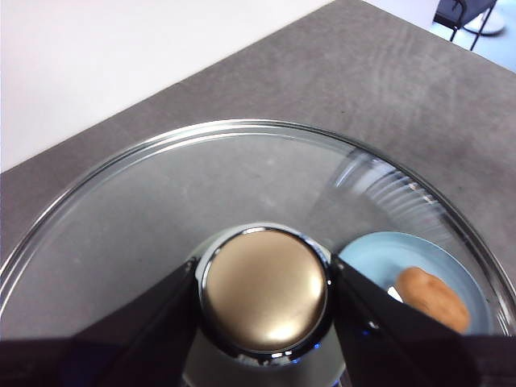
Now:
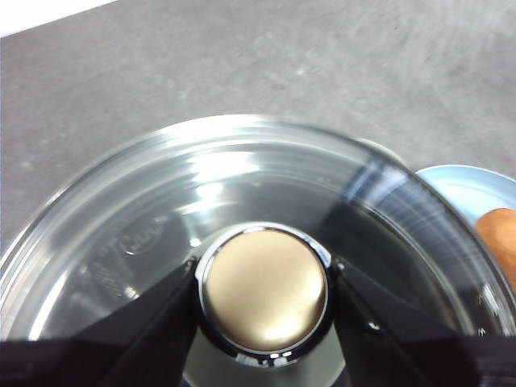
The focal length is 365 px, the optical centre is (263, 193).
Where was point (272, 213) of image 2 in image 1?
hidden
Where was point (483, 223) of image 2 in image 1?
[400, 278]
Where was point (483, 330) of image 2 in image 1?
hidden
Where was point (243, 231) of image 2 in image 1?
moved
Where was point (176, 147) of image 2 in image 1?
hidden
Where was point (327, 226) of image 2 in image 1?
hidden
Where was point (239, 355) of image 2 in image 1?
moved
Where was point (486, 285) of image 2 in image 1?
hidden
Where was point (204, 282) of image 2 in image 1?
moved
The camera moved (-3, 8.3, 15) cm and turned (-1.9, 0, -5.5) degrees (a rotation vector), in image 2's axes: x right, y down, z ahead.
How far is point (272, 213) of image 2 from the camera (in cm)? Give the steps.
Match in image 1: hidden, so can't triangulate
Estimated depth ≈ 20.3 cm
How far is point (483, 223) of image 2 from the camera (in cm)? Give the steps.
Match in image 1: (400, 278)
Lens distortion: small
With the camera's turn undone = (400, 278) rotated by (1.9, 0, 5.5) degrees = (391, 278)
Disparity in x = 391 - 483 = -92 px
Pixels from centre = 391 - 263 = 128 px
Depth = (focal length * move right - pixels from centre * move ahead) / disparity = (365 * (-3) - 128 * 15) / (-92) = (-1095 - 1920) / (-92) = -3015 / (-92) = 32.8 cm
